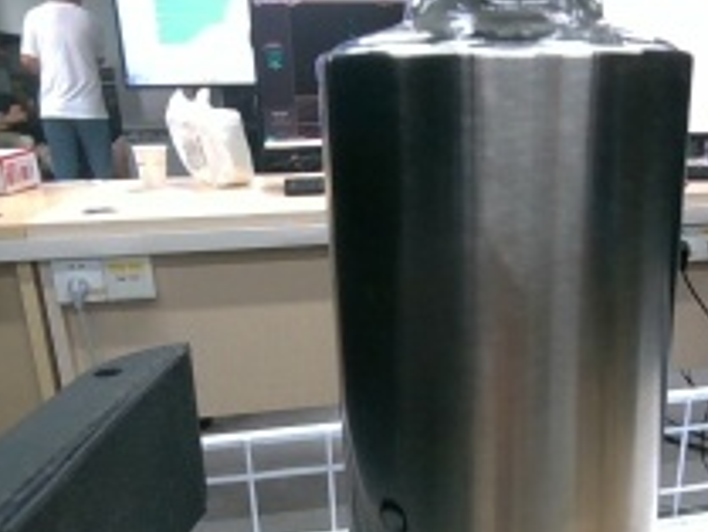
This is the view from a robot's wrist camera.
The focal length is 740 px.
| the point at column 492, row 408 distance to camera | 0.097 meters |
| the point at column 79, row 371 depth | 1.442 meters |
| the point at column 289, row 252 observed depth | 1.419 meters |
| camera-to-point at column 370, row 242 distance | 0.101 meters |
